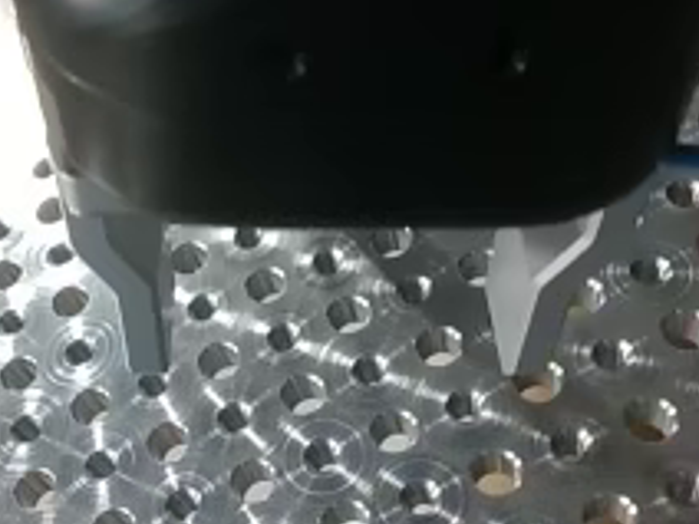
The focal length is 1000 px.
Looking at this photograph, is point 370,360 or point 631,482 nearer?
point 631,482

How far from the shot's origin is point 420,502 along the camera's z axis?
181mm

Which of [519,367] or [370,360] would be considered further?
[370,360]

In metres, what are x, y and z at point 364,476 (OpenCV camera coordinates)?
(0.003, 0.040, 0.185)

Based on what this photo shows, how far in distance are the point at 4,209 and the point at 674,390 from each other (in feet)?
0.509

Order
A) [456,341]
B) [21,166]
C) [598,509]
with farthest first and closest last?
[21,166] → [456,341] → [598,509]

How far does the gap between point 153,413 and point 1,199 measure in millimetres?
76

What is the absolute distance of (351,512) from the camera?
0.597ft

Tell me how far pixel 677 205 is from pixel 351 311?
68 mm

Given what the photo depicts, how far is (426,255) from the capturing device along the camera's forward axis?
210 mm

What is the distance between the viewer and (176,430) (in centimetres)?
19.7

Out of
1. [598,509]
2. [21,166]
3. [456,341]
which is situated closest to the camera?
[598,509]

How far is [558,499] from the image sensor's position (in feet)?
0.582

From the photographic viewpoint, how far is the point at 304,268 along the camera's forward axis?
0.701ft

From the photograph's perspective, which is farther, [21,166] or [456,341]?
[21,166]

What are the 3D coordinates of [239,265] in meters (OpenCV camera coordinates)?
(-0.024, 0.001, 0.216)

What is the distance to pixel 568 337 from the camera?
19.4 centimetres

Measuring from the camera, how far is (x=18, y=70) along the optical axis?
0.265 metres

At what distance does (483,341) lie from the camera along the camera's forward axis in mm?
197

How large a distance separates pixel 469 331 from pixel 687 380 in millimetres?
40

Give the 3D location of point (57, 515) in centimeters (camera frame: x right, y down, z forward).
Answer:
(-5.7, 5.0, 19.0)

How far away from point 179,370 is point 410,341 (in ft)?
0.157
